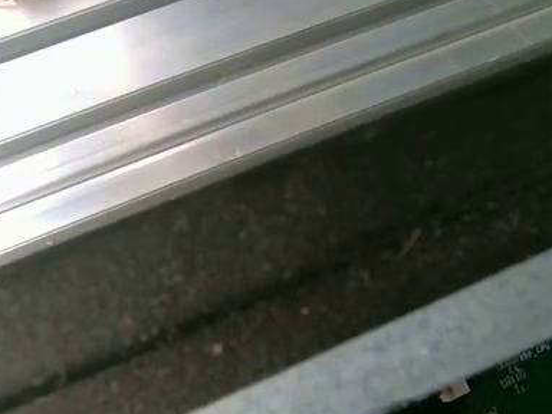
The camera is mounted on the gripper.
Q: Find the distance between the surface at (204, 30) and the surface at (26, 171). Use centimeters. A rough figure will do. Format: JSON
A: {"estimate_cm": 9}
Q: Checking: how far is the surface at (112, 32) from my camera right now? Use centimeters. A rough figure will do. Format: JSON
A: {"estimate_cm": 23}
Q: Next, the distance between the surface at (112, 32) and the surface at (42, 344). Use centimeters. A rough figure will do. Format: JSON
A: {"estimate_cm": 21}
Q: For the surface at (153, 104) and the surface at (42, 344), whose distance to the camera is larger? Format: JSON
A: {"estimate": "surface at (153, 104)"}
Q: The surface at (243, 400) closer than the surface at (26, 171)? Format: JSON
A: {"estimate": true}
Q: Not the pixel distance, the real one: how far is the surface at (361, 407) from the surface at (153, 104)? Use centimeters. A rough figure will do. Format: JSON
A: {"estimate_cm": 20}
